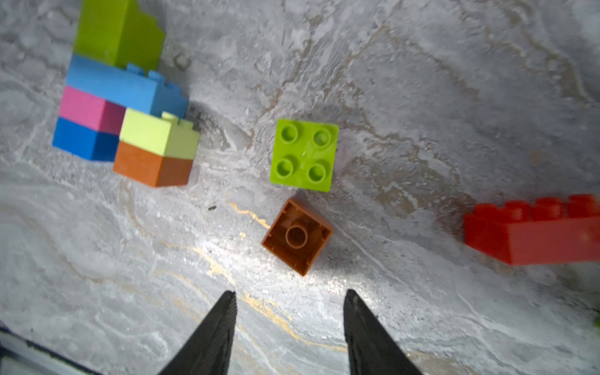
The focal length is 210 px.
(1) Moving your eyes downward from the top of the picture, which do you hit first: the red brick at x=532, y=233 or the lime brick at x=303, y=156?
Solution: the lime brick
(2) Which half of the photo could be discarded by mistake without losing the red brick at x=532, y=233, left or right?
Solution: left
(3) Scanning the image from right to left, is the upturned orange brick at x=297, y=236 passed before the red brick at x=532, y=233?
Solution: no
